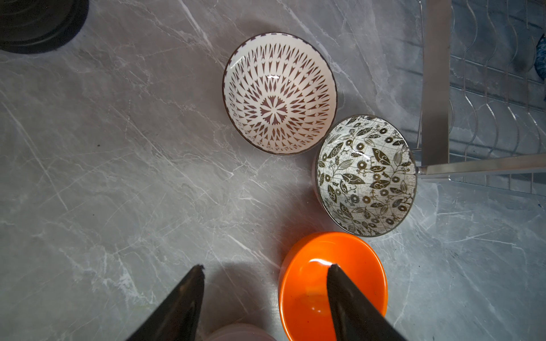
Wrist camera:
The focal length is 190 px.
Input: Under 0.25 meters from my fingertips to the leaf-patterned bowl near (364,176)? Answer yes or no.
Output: Yes.
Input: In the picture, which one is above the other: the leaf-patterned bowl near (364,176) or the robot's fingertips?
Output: In the picture, the leaf-patterned bowl near (364,176) is above the robot's fingertips.
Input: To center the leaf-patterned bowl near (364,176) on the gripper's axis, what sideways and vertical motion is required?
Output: The in-plane displacement from the gripper axis to the leaf-patterned bowl near (364,176) amounts to 0.124 meters right and 0.031 meters down.
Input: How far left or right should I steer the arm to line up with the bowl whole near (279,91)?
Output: With respect to the gripper tips, the lateral displacement of the bowl whole near (279,91) is 0.015 meters right.
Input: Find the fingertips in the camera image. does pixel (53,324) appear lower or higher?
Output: Pixel (53,324) is lower in the camera image.
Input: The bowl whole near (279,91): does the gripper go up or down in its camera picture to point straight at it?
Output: In the wrist camera image, pointing straight at the bowl whole near (279,91) requires the gripper to move up.
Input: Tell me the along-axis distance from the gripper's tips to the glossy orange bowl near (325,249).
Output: The forward distance from the fingertips along the gripper's pointing direction to the glossy orange bowl near (325,249) is 0.083 meters.
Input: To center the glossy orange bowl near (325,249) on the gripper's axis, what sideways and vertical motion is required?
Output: To line the gripper up with the glossy orange bowl near (325,249) in its own frame, it should move 0.062 meters right and 0.077 meters down.
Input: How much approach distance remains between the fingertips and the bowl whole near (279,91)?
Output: The approach-axis offset between the TCP and the bowl whole near (279,91) is 0.179 meters.
